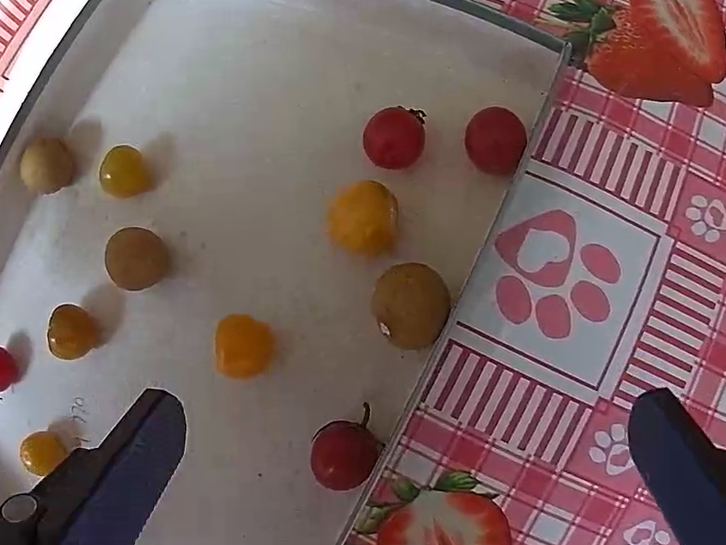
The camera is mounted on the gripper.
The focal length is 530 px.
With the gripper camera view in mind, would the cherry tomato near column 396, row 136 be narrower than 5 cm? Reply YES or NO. YES.
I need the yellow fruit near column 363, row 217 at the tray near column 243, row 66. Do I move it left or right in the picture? left
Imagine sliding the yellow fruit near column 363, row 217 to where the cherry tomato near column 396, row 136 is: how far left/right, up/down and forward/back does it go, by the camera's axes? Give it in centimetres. right by 1.1, up by 2.9, forward by 1.1
